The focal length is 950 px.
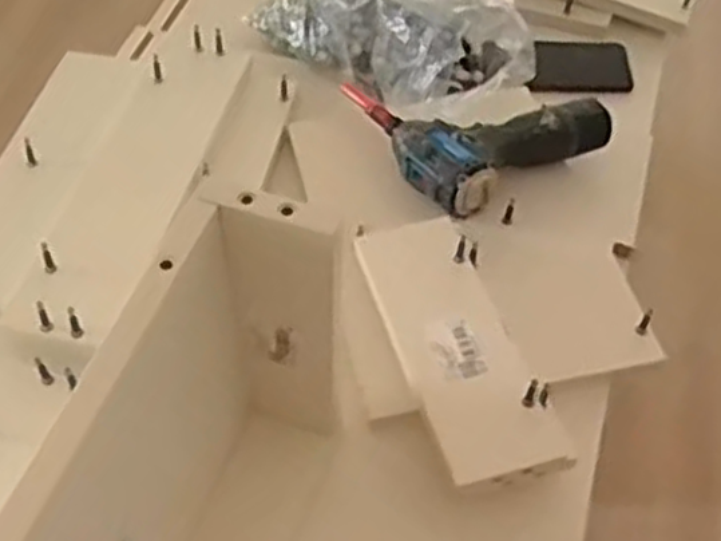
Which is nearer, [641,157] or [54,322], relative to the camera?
[54,322]

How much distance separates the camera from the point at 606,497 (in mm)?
1527

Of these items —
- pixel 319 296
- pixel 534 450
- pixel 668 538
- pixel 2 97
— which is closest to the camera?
pixel 319 296

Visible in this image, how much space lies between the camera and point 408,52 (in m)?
0.909

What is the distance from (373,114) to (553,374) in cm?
32.7

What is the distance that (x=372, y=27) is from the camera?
3.379 ft

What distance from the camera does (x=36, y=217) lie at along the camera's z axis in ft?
2.831

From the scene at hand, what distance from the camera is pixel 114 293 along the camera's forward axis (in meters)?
0.798

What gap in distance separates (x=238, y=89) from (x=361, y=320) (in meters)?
0.326

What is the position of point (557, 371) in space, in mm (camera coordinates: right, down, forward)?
(159, 82, 771)

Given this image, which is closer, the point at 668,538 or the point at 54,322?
the point at 54,322

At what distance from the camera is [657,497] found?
4.994 feet

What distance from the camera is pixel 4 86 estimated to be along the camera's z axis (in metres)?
2.238

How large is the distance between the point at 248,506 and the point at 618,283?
0.381 meters

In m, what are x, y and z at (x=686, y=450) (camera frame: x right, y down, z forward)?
(0.529, 0.292, 1.544)

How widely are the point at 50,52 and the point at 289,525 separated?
1.776 metres

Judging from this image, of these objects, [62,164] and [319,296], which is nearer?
[319,296]

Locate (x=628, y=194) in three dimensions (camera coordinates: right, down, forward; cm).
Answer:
(26.2, -7.4, 93.0)

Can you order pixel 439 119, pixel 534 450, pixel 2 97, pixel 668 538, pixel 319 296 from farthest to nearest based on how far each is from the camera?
pixel 2 97
pixel 668 538
pixel 439 119
pixel 534 450
pixel 319 296

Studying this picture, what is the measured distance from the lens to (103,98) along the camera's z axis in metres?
0.979

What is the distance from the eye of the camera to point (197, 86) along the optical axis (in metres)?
0.994

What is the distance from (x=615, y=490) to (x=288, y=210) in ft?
3.718

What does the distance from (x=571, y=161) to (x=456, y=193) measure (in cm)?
13.3
